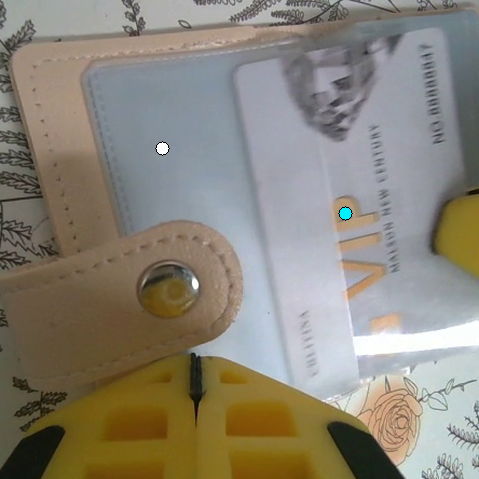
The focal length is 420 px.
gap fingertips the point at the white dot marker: 52 mm.
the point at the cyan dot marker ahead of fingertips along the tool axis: 30 mm.
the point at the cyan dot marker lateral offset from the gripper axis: Right: 39 mm.
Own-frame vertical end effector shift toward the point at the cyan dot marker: Up.
